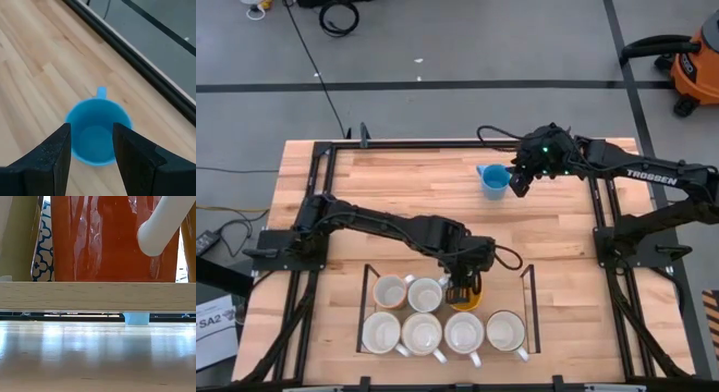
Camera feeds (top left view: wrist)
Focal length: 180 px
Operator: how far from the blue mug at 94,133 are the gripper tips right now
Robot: 8.2 in
